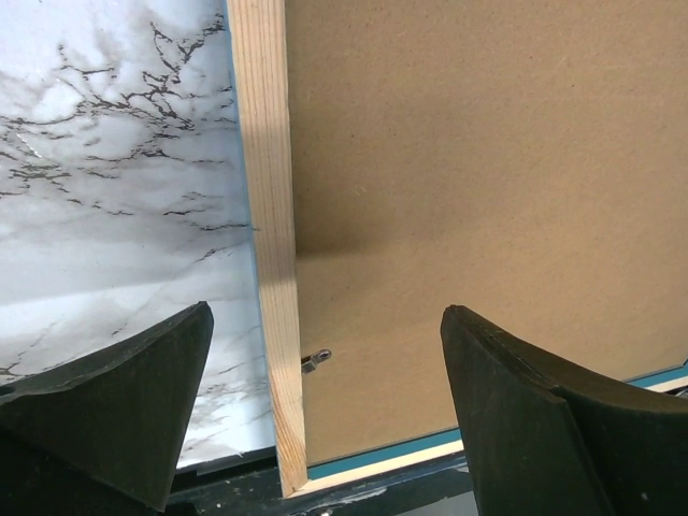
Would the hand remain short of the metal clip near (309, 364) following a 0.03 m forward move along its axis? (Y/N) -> N
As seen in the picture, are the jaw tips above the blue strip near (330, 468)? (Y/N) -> Y
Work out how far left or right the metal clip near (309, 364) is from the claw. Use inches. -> left: 0.5 in
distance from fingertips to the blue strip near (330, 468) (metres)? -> approximately 0.150 m
